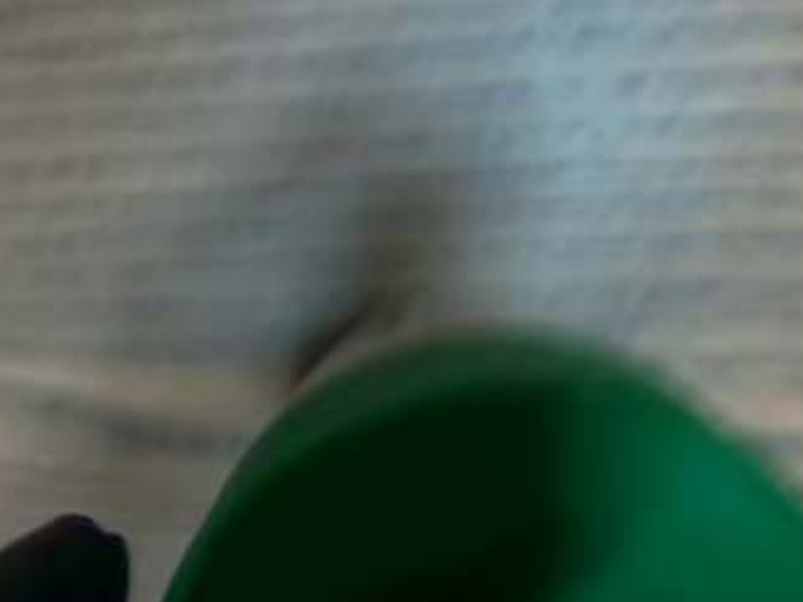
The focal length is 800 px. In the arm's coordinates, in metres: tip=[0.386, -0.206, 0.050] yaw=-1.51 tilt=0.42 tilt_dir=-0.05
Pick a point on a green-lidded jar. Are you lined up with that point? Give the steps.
Green-lidded jar: pixel (504, 549)
Where the gripper would land: (442, 566)
Gap right in the picture ≈ 0.004 m
Gap up in the picture ≈ 0.014 m
Picture right, in the arm's axes = (cos(yaw), sin(yaw)) = (cos(-1.51), sin(-1.51)) = (0.061, -0.998)
Picture up, in the arm's axes = (-sin(yaw), cos(yaw)) = (0.998, 0.061)
Move = gap right × picture right + gap up × picture up = 0.004 × (0.061, -0.998) + 0.014 × (0.998, 0.061) = (0.014, -0.003) m
Goal = tip + move = (0.386, -0.206) + (0.014, -0.003) = (0.400, -0.209) m
Length of the move = √(0.014² + (-0.003)²) = 0.014 m
Lined up (within 0.02 m)? 0.014 < 0.02, so yes
